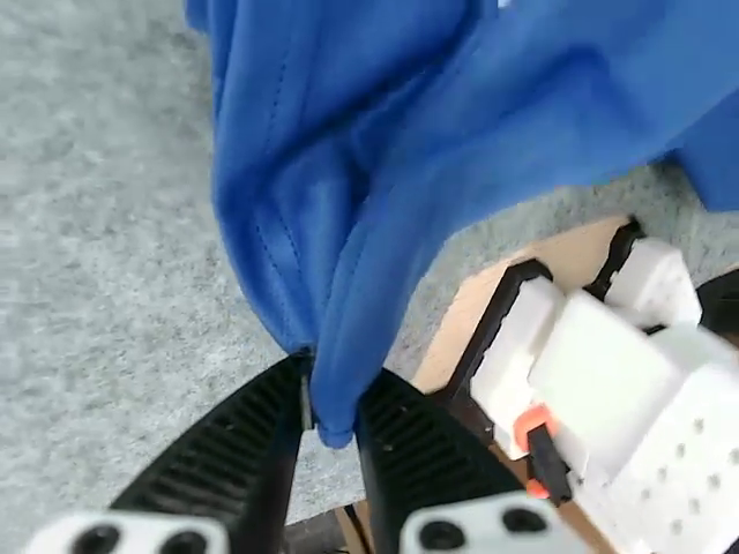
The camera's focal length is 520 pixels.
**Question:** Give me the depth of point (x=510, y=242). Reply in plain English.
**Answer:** The distance between the lens and point (x=510, y=242) is 18.9 cm.

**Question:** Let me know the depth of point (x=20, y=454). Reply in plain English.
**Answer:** From the lens, point (x=20, y=454) is about 16.7 cm away.

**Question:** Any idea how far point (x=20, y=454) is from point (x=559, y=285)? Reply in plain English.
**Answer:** Point (x=20, y=454) and point (x=559, y=285) are 20.0 cm apart.

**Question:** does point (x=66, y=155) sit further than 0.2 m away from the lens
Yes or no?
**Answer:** No

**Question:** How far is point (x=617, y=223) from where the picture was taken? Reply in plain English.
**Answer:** Looking through the camera, point (x=617, y=223) is about 20.2 cm away.

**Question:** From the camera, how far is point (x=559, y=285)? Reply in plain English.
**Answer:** The range from the camera to point (x=559, y=285) is 21.1 cm.

